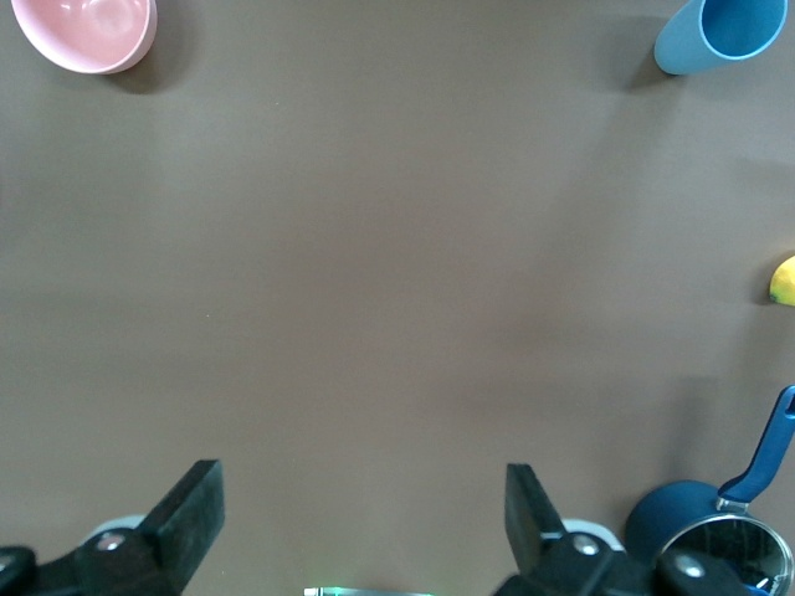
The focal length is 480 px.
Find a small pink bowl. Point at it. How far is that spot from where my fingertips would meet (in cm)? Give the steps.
Where the fingertips would meet: at (369, 474), depth ≈ 16.4 cm
Small pink bowl: at (87, 36), depth ≈ 52.3 cm
Ahead = object depth - fingertip depth = 52.3 - 16.4 = 35.9 cm
Right of the fingertips ≈ -33.3 cm
Down from the fingertips ≈ -34.9 cm
Total distance = sqrt(ahead^2 + right^2 + down^2) = sqrt(35.9^2 + (-33.3)^2 + (-34.9)^2) = 60.1 cm
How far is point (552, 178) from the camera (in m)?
0.561
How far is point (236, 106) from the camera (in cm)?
54.3
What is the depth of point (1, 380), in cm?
61.0
